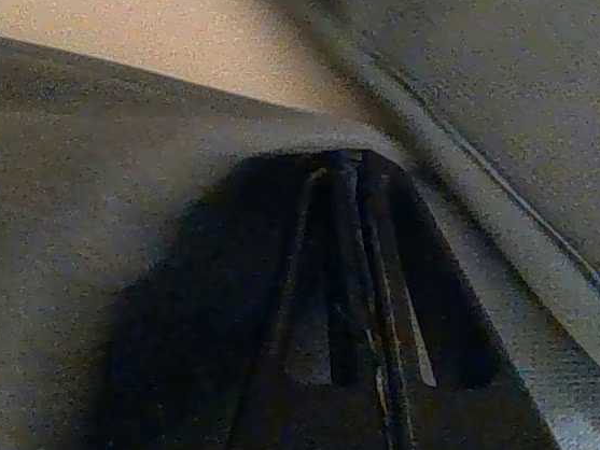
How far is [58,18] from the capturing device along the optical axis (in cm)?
15.0

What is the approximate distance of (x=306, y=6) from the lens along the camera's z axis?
15.0 cm

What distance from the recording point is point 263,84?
15.0 cm

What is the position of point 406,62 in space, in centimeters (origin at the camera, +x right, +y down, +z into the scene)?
(2.2, -3.4, 14.3)

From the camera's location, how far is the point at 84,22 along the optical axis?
0.495ft

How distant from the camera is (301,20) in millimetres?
151

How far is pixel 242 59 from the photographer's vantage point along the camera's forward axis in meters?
0.153

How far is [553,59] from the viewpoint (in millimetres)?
139

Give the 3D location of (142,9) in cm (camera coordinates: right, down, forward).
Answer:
(-3.5, -4.9, 15.4)

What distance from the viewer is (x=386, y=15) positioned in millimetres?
142

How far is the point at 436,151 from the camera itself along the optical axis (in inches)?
5.50
